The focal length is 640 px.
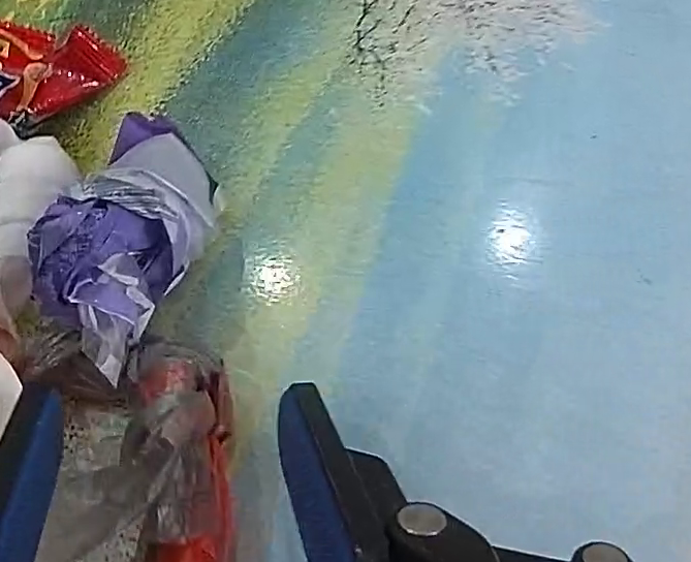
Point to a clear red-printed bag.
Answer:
(181, 513)

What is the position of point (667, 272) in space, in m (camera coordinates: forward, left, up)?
(0.140, -0.079, 0.001)

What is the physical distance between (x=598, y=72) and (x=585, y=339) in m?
0.083

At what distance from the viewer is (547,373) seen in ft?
0.441

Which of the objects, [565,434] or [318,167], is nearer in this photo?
[565,434]

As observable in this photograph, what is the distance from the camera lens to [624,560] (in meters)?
0.081

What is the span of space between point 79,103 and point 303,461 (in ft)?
0.540

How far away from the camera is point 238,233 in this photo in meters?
0.167

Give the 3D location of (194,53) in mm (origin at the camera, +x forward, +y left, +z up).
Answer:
(209, 51, 80)

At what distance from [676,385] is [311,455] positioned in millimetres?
83

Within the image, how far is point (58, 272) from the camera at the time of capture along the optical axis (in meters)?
0.130

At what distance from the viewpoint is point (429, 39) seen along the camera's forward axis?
19.0cm

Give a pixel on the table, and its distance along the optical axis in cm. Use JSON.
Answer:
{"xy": [646, 245], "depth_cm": 14.4}

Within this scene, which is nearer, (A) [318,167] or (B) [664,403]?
(B) [664,403]

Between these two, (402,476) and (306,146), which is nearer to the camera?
(402,476)

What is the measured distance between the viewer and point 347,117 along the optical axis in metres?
0.180

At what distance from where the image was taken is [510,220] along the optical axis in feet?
0.505

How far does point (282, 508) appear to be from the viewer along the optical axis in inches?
5.10
